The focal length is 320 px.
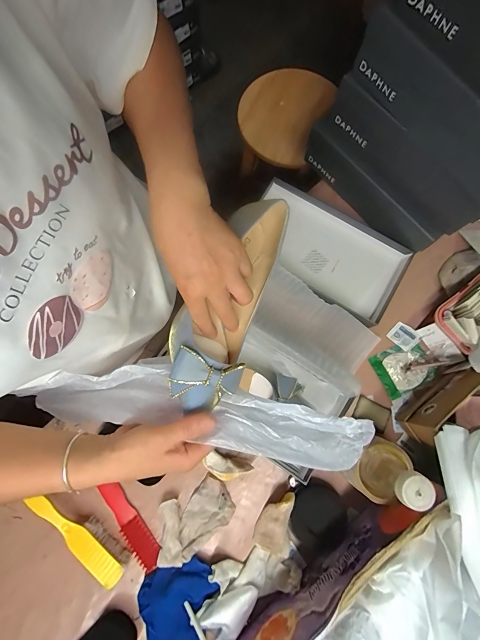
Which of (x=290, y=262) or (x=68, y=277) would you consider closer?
(x=68, y=277)

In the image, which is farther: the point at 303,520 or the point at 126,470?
the point at 303,520

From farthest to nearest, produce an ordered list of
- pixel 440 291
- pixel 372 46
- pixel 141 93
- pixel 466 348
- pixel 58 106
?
pixel 440 291, pixel 466 348, pixel 372 46, pixel 141 93, pixel 58 106

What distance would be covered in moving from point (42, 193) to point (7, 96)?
0.054 m

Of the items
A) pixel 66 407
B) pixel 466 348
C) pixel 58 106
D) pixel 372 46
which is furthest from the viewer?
pixel 466 348

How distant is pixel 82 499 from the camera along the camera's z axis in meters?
0.539

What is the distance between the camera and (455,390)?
53.9 cm

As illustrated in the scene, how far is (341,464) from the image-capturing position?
0.383 metres

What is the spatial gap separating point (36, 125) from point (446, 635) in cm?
61.3

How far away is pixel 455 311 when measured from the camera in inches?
22.48

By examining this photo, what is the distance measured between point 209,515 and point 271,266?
0.432m

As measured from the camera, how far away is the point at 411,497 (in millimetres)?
387

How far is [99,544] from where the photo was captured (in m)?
0.502

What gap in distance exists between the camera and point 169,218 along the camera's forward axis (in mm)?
293

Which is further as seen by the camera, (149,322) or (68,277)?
(149,322)

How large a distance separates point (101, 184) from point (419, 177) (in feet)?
1.629

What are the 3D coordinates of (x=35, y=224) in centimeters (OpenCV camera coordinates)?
(-14.2, -6.6, 21.7)

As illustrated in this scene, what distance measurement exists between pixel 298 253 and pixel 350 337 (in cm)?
18.7

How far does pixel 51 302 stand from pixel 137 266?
0.432 feet

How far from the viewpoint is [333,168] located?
0.623 m

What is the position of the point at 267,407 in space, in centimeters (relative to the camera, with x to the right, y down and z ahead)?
(3.1, 9.8, 36.8)

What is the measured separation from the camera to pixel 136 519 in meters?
0.532

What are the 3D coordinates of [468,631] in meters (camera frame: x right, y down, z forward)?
(0.244, 0.333, 0.363)
